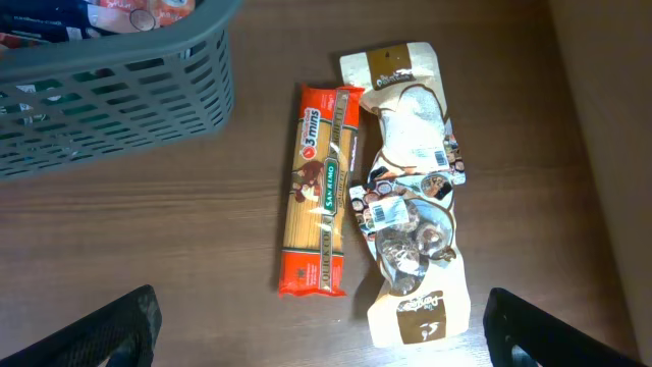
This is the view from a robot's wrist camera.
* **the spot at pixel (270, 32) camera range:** 52.5cm
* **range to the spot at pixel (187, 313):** 43.2cm
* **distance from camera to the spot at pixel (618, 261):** 51.2cm
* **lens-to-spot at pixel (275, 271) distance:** 45.5cm
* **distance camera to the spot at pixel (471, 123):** 53.6cm
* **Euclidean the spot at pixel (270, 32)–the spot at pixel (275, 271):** 36.9cm
